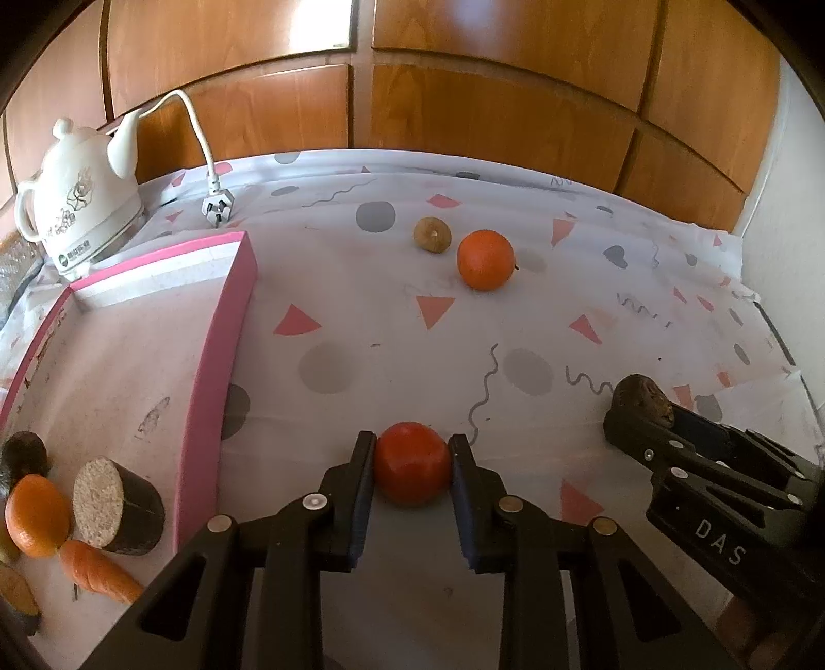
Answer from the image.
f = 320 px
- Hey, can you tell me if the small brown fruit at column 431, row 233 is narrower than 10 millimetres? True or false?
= false
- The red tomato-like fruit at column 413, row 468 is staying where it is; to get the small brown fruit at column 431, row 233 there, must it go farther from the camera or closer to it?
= closer
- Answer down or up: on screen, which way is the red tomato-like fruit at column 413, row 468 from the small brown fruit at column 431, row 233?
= down
